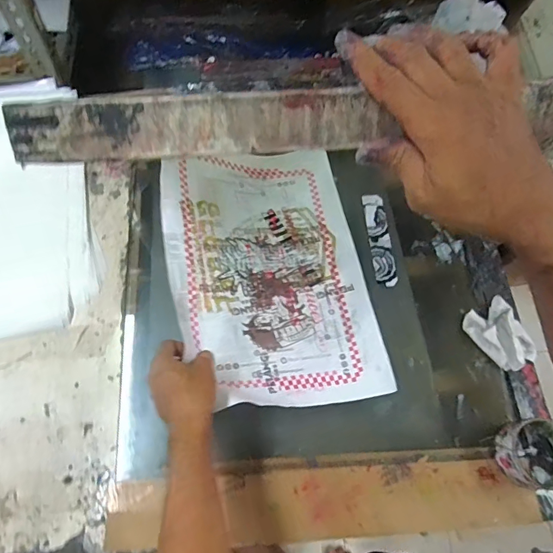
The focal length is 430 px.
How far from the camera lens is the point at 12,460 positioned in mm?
536

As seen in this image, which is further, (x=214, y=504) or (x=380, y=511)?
(x=380, y=511)

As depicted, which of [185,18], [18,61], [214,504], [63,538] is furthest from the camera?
[185,18]

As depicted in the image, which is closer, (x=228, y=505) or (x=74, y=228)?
(x=228, y=505)

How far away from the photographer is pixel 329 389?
1.893 ft

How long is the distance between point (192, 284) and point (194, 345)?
0.273 ft

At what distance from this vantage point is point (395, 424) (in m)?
0.582

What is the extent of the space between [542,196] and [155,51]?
923 mm

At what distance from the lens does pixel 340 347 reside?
60.6cm

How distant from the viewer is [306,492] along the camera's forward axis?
21.06 inches

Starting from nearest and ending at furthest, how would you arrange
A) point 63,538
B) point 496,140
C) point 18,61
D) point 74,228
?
point 496,140
point 63,538
point 74,228
point 18,61

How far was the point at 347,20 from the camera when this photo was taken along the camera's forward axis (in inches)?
34.20

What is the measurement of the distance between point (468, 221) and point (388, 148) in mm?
72

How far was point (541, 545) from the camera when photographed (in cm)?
119.0

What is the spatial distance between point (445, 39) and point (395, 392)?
0.433m

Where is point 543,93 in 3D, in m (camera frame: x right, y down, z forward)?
(0.179, -0.123, 0.294)

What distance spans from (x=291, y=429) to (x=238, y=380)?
0.112 m

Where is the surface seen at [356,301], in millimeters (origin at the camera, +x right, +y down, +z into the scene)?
(118, 37, 635)

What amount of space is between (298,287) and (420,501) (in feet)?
1.046

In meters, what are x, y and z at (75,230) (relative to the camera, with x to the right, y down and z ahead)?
(-0.310, -0.071, 0.657)

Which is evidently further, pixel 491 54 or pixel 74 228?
pixel 74 228

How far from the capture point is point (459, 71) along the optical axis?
0.273 metres

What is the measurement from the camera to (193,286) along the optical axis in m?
0.576
